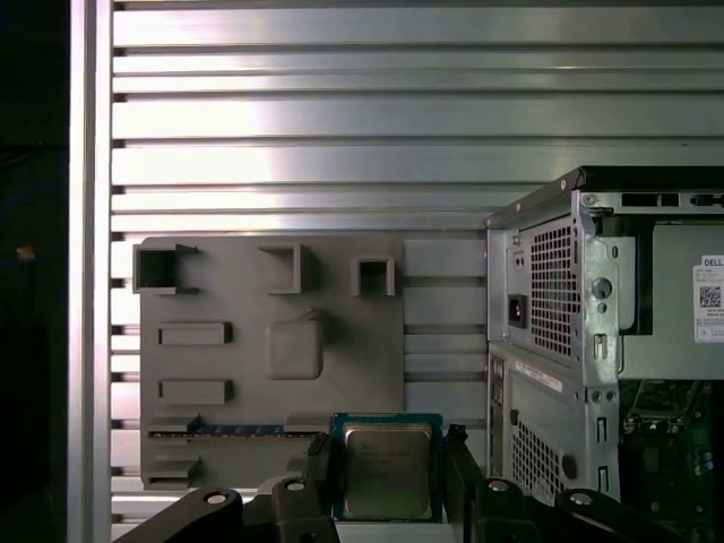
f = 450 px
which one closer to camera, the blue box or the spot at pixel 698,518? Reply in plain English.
I can't spot any blue box.
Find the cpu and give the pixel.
386,466
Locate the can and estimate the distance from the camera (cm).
I'd need a view that shows the can, and this one doesn't.
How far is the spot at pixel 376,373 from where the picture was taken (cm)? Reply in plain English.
It's 37.1 centimeters away.
